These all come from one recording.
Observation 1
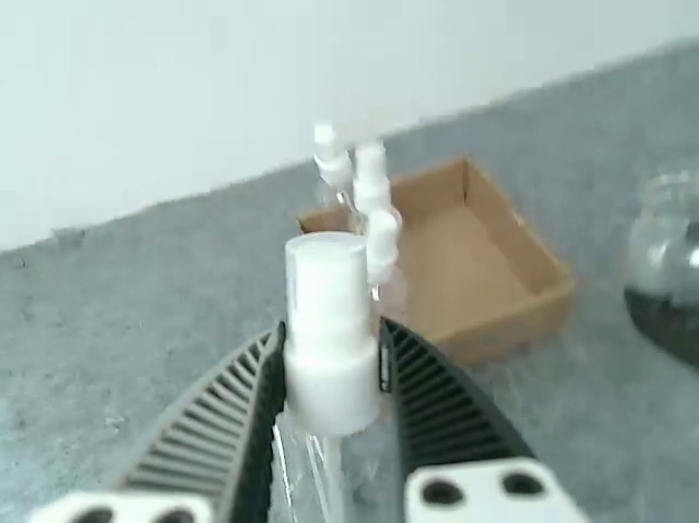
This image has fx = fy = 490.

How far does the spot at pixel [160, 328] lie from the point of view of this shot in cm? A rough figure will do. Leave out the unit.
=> 44
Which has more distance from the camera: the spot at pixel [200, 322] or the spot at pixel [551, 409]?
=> spot at pixel [200, 322]
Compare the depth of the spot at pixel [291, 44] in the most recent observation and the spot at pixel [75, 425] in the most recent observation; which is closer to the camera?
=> spot at pixel [75, 425] in the most recent observation
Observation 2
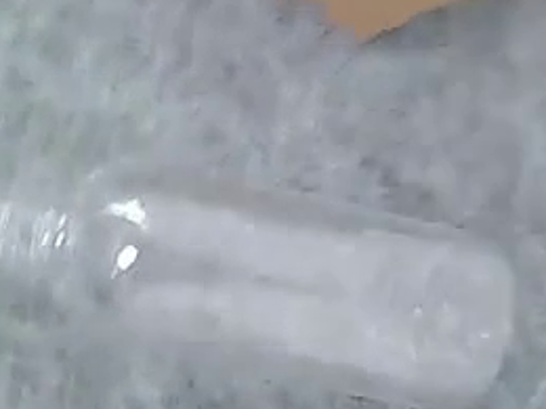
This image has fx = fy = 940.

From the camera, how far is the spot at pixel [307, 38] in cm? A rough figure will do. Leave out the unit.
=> 24
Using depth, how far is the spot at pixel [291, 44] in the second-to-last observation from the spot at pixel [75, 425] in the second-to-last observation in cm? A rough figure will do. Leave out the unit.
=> 39
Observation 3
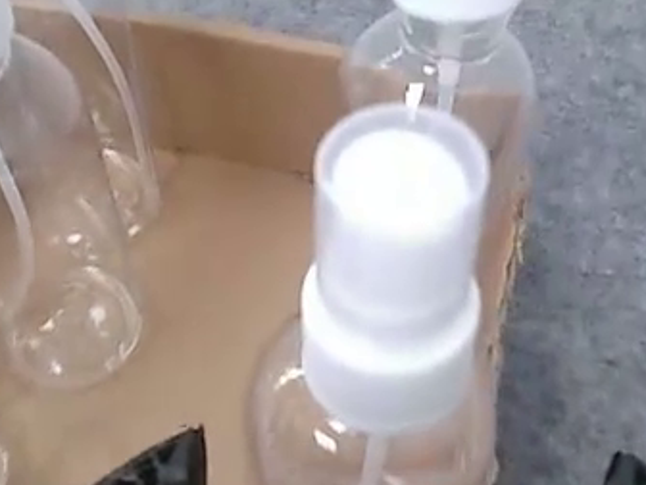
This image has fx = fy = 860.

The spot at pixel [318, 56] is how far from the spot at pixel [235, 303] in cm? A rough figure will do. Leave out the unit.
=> 7
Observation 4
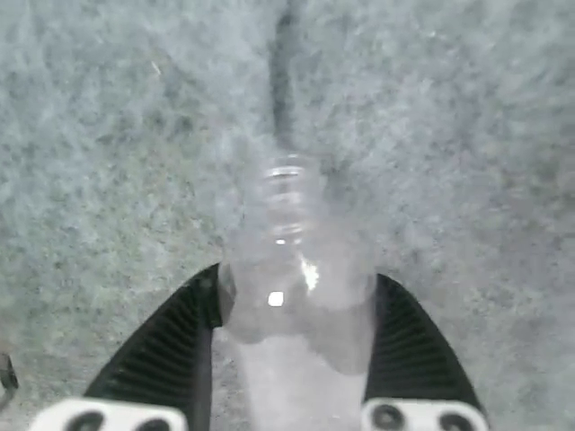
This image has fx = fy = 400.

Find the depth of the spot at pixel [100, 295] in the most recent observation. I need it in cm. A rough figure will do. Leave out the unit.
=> 15
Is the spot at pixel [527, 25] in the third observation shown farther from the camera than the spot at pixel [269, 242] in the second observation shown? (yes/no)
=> Yes
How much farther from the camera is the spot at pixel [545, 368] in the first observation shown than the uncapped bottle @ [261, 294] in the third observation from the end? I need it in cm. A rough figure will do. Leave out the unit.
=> 13
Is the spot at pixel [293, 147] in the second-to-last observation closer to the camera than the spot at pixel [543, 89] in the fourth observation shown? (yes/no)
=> No
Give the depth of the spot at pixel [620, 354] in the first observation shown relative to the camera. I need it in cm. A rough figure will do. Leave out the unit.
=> 37
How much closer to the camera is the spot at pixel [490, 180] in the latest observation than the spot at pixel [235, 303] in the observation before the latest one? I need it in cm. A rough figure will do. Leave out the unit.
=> 14
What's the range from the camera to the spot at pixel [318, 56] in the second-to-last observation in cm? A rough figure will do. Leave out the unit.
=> 25
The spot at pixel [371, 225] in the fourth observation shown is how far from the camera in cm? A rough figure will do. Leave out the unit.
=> 13
